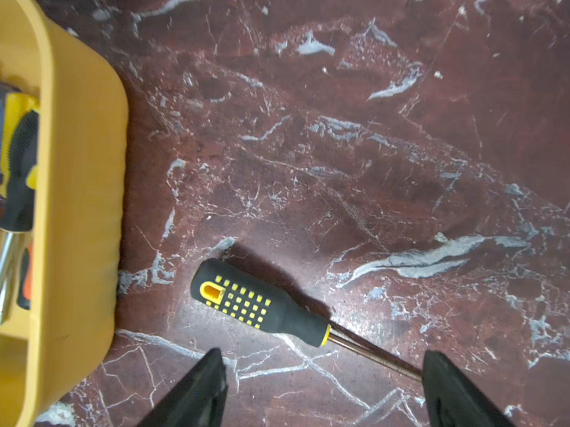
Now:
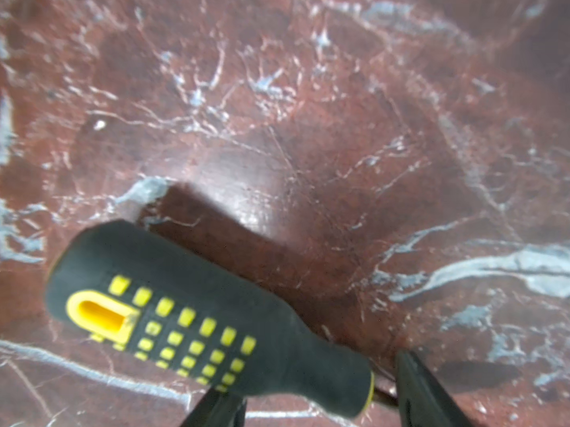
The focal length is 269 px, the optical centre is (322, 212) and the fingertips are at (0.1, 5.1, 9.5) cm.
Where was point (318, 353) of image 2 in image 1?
[301, 311]
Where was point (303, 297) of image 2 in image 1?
[295, 290]
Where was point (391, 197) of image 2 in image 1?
[328, 236]
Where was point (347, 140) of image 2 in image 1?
[308, 215]
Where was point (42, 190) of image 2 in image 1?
[179, 247]
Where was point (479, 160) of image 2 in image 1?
[361, 218]
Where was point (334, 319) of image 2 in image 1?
[311, 301]
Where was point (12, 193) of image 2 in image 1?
[166, 250]
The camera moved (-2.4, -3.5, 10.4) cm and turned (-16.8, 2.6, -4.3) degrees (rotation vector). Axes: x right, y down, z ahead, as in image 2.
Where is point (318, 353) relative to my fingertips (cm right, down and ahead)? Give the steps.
In image 1: (301, 311)
Lens distortion: small
With the camera's turn undone = (301, 311) rotated by (16.8, -2.6, 4.3) degrees = (286, 226)
Parallax in y = 226 - 353 = -127 px
Pixels from centre = 226 - 212 = 14 px
Depth = (focal length · move down - pixels from centre · move ahead) / parallax = (269 · (-3.5) - 14 · 10.4) / (-127) = (-941.5 - 145.6) / (-127) = -1087.1 / (-127) = 8.6 cm
Right of the camera ≈ -0.1 cm
Down from the camera ≈ 4.2 cm
From the fingertips = (right, down, depth) - fingertips = (-0.1, 4.2, 8.6) - (0.1, 5.1, 9.5) = (-0.2, -0.9, -0.9) cm
Would the fingertips close on that exact spot? maybe
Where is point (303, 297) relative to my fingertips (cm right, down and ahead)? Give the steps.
In image 1: (295, 290)
Lens distortion: small
With the camera's turn undone = (295, 290) rotated by (16.8, -2.6, 4.3) degrees = (281, 207)
Parallax in y = 207 - 297 = -90 px
Pixels from centre = 207 - 212 = -5 px
Depth = (focal length · move down - pixels from centre · move ahead) / parallax = (269 · (-3.5) - (-5) · 10.4) / (-90) = (-941.5 - (-52)) / (-90) = -889.5 / (-90) = 9.9 cm
Right of the camera ≈ -0.7 cm
Down from the camera ≈ 2.9 cm
From the fingertips = (right, down, depth) - fingertips = (-0.7, 2.9, 9.9) - (0.1, 5.1, 9.5) = (-0.8, -2.2, 0.4) cm
Would the fingertips close on that exact spot? maybe
